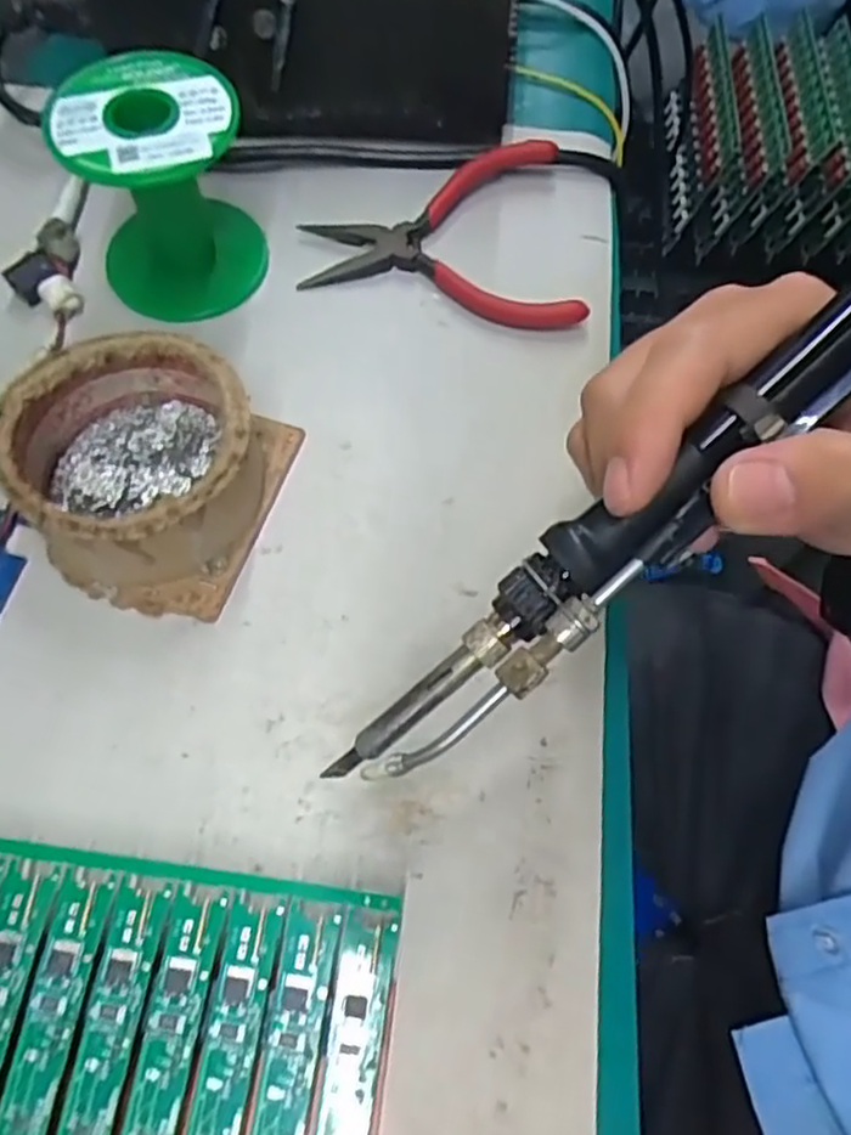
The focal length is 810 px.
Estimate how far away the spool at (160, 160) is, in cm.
32.5
